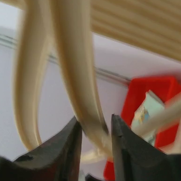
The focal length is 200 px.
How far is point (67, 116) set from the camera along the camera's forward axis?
2.714 ft

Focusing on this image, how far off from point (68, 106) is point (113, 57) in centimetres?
28.4

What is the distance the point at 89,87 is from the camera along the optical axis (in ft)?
0.414

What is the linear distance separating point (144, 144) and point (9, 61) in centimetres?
77.2

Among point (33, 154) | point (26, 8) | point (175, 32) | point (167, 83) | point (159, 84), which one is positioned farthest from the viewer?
point (159, 84)

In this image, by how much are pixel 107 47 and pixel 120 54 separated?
5.1 cm

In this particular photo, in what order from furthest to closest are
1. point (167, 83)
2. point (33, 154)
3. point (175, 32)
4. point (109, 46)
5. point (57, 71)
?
1. point (57, 71)
2. point (167, 83)
3. point (109, 46)
4. point (175, 32)
5. point (33, 154)

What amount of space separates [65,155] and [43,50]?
6.9 centimetres

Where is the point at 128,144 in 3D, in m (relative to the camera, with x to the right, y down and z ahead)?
(0.017, 0.023, 0.088)

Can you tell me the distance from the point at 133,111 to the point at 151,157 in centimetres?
81.2

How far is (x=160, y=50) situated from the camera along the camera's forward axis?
142mm

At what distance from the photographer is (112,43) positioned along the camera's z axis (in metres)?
0.573

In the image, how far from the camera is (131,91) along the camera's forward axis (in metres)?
0.863

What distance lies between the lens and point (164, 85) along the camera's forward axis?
27.21 inches

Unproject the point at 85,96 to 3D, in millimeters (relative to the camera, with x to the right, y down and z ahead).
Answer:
(-3, 4, 127)

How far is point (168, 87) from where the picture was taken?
2.199 feet

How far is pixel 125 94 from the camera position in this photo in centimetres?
90.9

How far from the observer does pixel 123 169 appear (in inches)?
3.03

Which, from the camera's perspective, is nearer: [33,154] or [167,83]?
[33,154]

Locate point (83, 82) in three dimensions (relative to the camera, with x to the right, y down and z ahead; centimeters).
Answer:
(-0.4, -0.5, 12.4)

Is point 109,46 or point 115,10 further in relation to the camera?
point 109,46

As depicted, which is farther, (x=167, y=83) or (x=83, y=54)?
(x=167, y=83)

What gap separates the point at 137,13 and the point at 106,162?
0.820 metres
